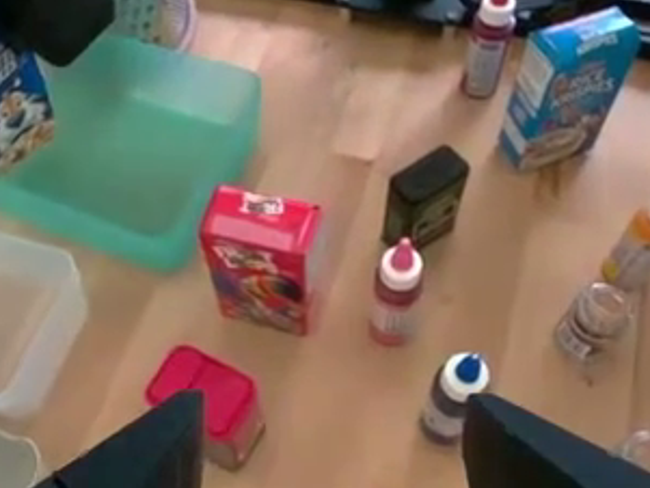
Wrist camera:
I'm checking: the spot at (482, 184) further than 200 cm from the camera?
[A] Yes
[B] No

B

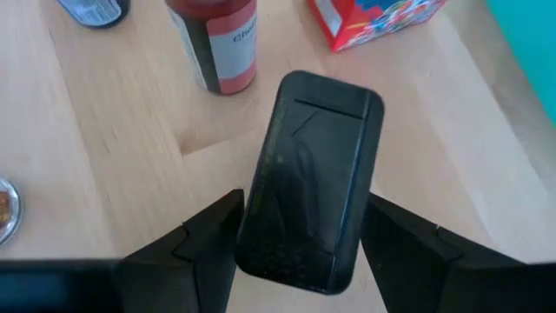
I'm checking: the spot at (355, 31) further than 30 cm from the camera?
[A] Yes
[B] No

B

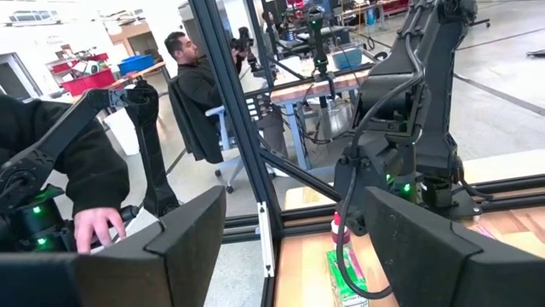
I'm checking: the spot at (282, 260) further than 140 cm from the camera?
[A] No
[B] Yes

A

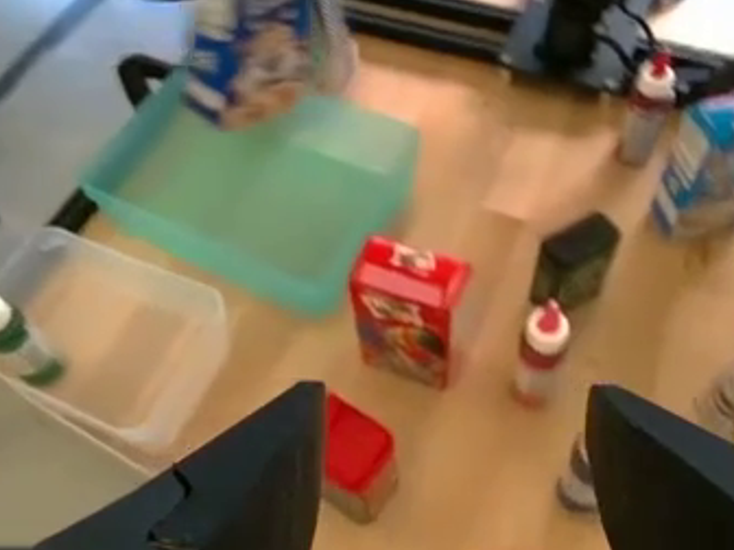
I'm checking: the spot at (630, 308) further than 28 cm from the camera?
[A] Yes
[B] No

A

